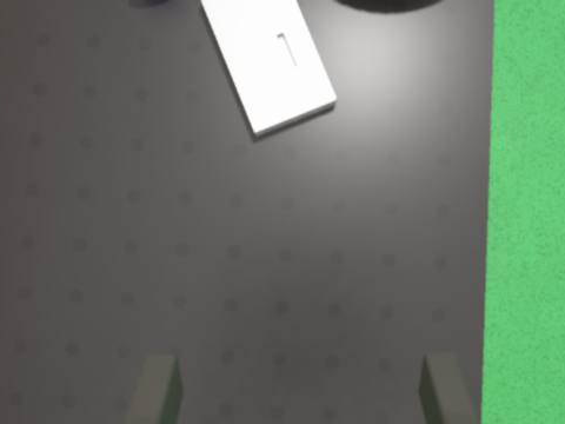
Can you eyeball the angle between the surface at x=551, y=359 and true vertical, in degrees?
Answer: 90°
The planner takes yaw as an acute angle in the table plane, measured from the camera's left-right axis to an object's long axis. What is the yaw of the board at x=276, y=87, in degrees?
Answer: 68°
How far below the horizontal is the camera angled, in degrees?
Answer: 86°
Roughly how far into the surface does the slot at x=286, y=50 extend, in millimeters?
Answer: 6 millimetres
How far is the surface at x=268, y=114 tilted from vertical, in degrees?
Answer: 90°
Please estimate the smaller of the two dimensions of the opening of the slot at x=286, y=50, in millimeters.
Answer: 6 millimetres
